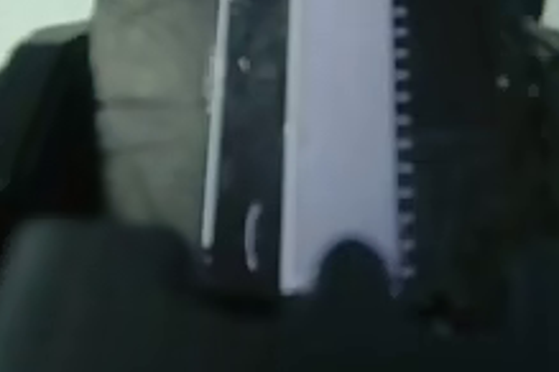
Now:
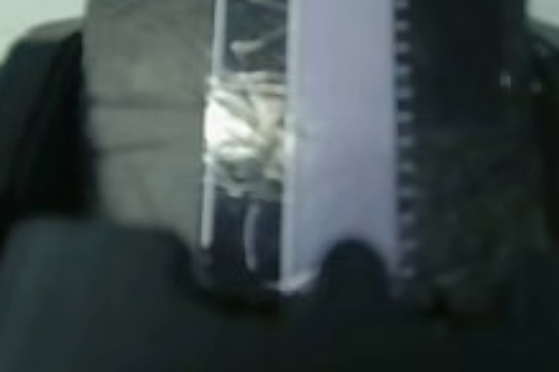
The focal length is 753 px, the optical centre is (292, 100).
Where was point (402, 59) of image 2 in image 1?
moved
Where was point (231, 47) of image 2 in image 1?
moved
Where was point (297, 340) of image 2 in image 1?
on the gripper
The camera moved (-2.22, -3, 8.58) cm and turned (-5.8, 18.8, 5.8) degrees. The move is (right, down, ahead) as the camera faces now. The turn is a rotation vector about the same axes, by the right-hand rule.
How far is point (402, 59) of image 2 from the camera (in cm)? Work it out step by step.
In image 1: it moved, so can't triangulate
Depth by eye ≈ 8.9 cm
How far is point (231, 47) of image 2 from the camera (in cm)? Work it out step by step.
In image 1: it moved, so can't triangulate
Depth by eye ≈ 9.0 cm
